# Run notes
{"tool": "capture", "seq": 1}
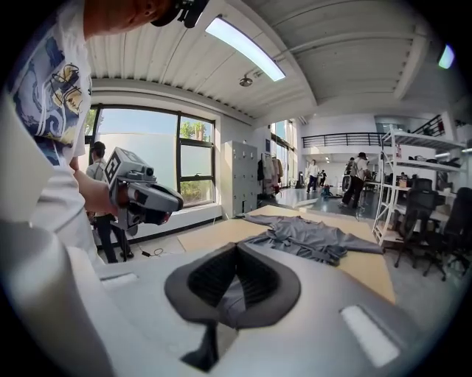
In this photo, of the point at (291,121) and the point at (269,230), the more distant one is the point at (291,121).
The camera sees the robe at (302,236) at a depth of 56 centimeters.
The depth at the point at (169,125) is 202 centimeters.
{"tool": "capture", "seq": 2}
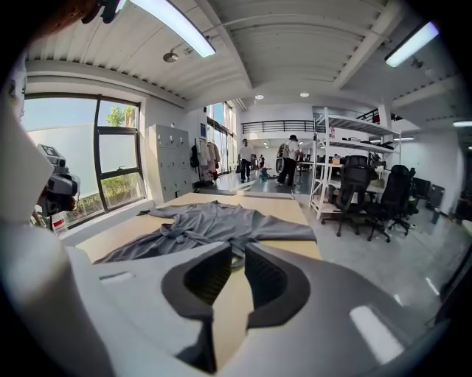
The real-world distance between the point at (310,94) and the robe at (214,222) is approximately 773 centimeters.
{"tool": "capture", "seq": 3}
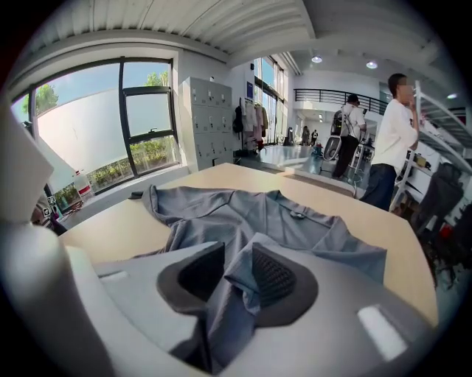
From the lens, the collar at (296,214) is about 27 centimeters away.
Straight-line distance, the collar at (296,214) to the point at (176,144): 243 centimeters.
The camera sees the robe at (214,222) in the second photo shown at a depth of 53 centimeters.
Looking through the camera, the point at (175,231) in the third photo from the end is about 204 centimeters away.
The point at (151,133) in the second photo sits 168 centimeters from the camera.
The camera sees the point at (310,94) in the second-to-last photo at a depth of 432 centimeters.
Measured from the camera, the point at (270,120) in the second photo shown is 607 centimeters away.
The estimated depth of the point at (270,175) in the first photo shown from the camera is 351 centimeters.
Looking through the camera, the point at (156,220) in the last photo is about 26 centimeters away.
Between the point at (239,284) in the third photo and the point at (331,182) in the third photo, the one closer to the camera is the point at (239,284) in the third photo.
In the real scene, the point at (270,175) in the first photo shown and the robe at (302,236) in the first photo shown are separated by 312 centimeters, point to point.
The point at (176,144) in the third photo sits 202 centimeters from the camera.
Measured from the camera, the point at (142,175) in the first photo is 19 centimeters away.
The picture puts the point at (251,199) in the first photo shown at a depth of 285 centimeters.
